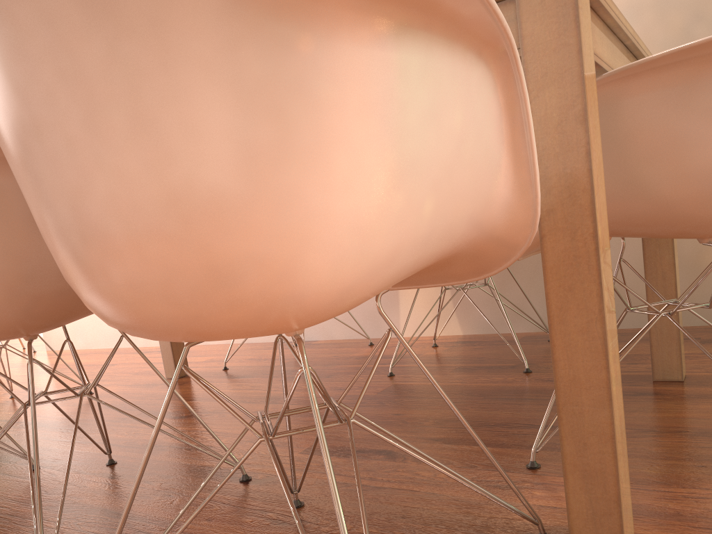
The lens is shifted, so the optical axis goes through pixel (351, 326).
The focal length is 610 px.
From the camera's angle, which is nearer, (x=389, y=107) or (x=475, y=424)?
(x=389, y=107)

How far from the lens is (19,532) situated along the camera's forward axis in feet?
4.19

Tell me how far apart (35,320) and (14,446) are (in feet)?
3.71

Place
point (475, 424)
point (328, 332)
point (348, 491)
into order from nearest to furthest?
point (348, 491) → point (475, 424) → point (328, 332)

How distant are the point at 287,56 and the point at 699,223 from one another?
85cm

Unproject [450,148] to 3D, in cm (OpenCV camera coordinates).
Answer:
(11, -19, 66)

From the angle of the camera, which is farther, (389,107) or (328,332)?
(328,332)

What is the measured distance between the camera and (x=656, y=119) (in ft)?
3.22

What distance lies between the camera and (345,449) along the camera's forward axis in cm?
150

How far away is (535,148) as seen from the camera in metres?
0.76

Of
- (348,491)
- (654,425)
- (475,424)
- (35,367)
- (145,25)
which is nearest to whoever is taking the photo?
(145,25)

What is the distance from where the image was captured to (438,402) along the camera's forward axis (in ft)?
5.86

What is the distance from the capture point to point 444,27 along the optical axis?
60 cm

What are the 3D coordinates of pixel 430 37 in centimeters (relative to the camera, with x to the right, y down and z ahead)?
(8, -28, 59)

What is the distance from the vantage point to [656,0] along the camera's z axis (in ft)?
7.08

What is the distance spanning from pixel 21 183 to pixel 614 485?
32.7 inches

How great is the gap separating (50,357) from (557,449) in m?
3.81

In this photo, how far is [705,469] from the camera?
1113 mm

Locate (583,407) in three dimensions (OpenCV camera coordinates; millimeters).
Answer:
(321, 112, 851)

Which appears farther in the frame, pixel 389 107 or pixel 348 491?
pixel 348 491

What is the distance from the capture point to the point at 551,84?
79 centimetres

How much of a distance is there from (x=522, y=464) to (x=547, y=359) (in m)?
0.92
